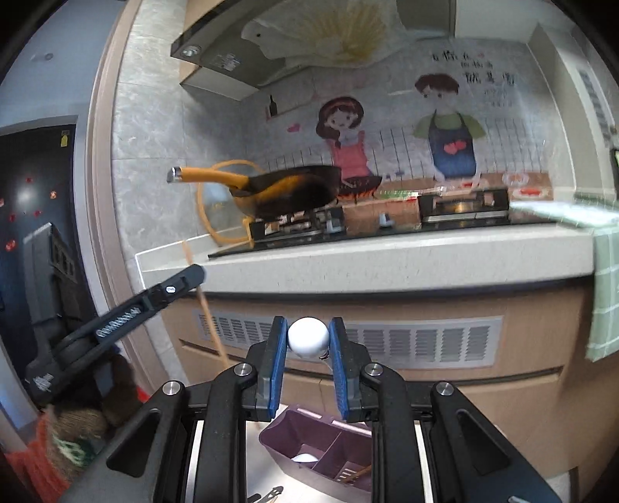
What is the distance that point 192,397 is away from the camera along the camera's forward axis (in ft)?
0.216

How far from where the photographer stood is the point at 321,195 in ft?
1.890

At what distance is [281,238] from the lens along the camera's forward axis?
1.982 ft

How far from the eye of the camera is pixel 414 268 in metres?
0.245

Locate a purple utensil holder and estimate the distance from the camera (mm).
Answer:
(294, 433), 313 mm

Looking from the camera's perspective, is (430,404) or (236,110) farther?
(236,110)

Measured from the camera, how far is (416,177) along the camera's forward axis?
2.356 ft

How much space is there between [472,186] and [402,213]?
0.929 feet

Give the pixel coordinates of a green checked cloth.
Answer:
(607, 286)

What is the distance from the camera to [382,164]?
75.9 centimetres

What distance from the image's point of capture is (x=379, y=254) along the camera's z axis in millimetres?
260

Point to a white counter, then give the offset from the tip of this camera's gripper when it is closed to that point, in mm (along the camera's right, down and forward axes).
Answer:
[387, 259], offset (88, -40, 128)

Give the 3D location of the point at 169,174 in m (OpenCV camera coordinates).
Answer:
(-0.252, -0.160, 0.358)

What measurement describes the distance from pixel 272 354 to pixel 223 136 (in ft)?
3.306

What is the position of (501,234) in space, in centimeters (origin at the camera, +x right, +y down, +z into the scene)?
(20.9, -3.0, 19.3)

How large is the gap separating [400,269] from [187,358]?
0.641 meters

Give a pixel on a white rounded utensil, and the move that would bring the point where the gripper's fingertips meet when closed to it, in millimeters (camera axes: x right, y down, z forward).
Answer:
(308, 337), offset (-1, -2, -23)

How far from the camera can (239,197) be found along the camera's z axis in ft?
1.877

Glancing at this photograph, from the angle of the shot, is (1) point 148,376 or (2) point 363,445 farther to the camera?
(1) point 148,376

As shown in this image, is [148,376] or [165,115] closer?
[148,376]

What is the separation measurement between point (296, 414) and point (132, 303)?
0.296 m

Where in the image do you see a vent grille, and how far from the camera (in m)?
(387, 341), 0.307 m
